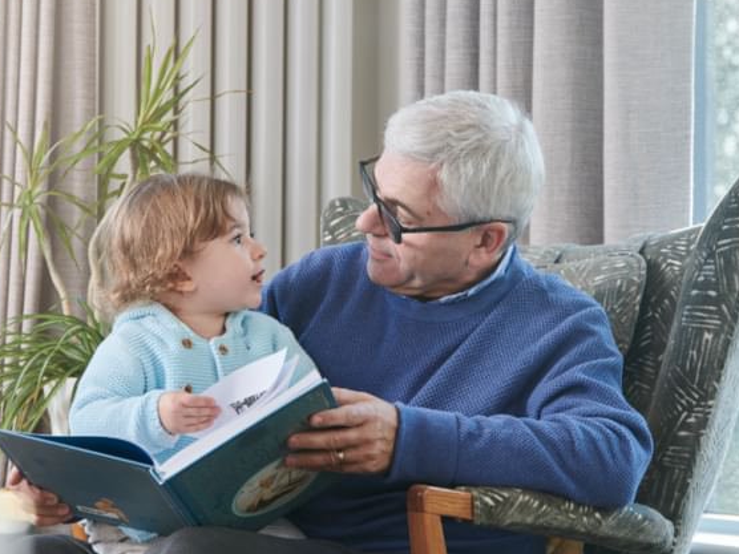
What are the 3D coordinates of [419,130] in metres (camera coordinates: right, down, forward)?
(0.07, -0.20, 1.93)

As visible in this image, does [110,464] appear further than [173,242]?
No

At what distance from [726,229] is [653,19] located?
34.2 inches

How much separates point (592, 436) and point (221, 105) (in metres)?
1.90

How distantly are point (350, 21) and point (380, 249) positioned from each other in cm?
161

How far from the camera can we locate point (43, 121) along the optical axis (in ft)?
10.1

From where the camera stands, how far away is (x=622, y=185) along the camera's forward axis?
268cm

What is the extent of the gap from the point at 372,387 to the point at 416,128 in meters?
0.36

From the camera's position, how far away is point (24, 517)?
1709 millimetres

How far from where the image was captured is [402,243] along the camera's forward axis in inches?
75.8

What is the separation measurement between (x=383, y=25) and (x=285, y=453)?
2155 millimetres

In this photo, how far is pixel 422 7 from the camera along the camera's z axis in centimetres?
314

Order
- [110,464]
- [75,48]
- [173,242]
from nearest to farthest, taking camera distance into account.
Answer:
1. [110,464]
2. [173,242]
3. [75,48]

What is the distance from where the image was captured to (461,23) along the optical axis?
3.02 meters

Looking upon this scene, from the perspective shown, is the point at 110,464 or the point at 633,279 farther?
the point at 633,279

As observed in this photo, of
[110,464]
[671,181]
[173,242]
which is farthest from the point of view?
[671,181]

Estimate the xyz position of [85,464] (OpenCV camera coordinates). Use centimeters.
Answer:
(-30, 20, 150)

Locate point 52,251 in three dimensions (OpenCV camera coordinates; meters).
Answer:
(-0.72, -0.06, 3.15)

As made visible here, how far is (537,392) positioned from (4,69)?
1.77 meters

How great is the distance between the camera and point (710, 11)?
287 centimetres

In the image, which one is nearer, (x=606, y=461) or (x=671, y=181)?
(x=606, y=461)

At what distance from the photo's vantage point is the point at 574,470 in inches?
65.6

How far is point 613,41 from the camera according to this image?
273 cm
